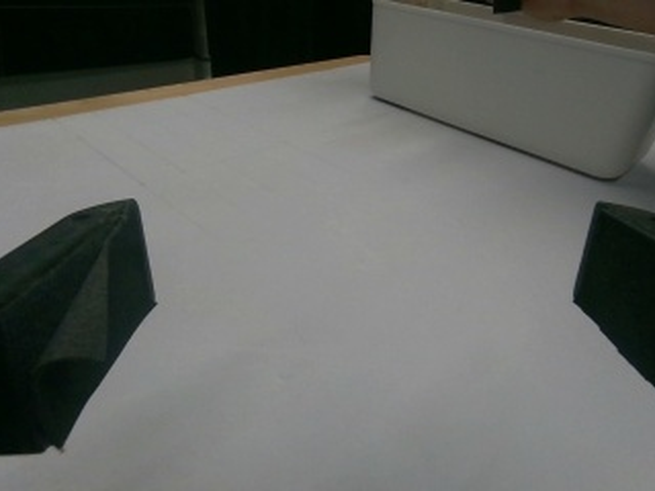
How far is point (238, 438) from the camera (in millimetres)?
148

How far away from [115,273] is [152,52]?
1.908m

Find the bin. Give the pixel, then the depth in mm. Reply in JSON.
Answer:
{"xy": [525, 93], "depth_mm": 346}

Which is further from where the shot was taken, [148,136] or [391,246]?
[148,136]

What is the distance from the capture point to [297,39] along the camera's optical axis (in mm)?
1607

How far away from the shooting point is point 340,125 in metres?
0.405

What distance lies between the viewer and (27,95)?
4.853 feet

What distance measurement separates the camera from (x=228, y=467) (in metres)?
0.140

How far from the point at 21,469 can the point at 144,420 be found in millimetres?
35

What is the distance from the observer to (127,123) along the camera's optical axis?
1.207ft

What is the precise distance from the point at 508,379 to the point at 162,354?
5.43 inches

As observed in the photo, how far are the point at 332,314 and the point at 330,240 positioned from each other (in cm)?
5.9

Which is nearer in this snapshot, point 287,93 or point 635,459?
point 635,459

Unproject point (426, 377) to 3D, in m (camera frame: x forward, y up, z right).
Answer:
(0.175, -0.052, 0.040)

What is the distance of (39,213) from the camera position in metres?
0.251

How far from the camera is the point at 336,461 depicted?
14.4cm

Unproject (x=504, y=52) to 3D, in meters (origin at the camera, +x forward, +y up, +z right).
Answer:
(0.343, 0.153, 0.140)

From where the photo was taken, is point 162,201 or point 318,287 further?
point 162,201
